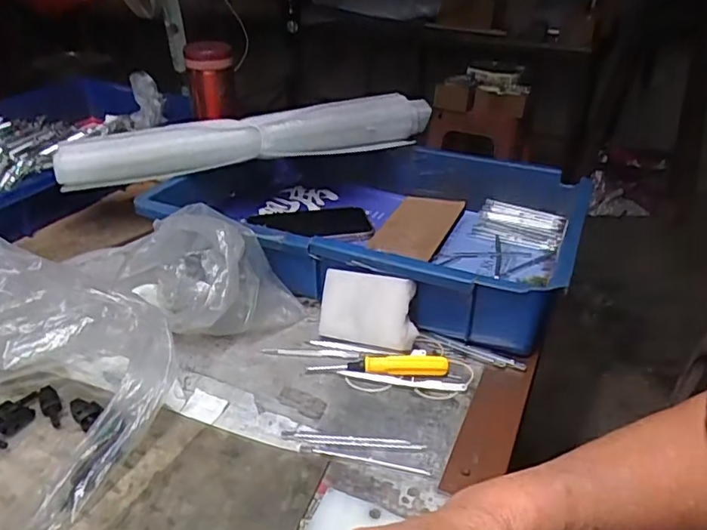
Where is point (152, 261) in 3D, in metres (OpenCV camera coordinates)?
(-0.180, -0.003, 0.502)

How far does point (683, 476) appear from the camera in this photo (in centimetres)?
29.0

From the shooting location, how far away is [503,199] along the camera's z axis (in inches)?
26.62

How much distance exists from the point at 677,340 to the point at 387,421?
4.192 feet

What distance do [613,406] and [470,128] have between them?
0.835 metres

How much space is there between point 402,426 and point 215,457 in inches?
5.38

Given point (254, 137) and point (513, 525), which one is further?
point (254, 137)

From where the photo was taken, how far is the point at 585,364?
1.329 metres

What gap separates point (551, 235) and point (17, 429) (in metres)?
0.549

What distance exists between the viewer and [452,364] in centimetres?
48.2

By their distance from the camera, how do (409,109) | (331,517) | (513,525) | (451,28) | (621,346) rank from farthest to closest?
(451,28) > (621,346) > (409,109) > (331,517) > (513,525)

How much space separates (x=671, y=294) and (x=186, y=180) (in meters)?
1.596

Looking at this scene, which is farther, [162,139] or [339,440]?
[162,139]

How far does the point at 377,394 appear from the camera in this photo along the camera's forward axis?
0.450m

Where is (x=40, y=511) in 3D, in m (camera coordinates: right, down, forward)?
(-0.189, 0.149, 0.339)

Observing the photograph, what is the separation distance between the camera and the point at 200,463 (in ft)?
1.268

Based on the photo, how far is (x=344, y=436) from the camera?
1.341 feet

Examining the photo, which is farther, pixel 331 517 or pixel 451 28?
pixel 451 28

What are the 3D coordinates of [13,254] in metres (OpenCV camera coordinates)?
(-0.247, -0.008, 0.407)

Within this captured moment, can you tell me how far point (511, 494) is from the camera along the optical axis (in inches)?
11.04

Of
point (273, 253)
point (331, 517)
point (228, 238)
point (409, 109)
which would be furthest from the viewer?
point (409, 109)

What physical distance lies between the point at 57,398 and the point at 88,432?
0.052 m

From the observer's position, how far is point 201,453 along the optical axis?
0.394 metres
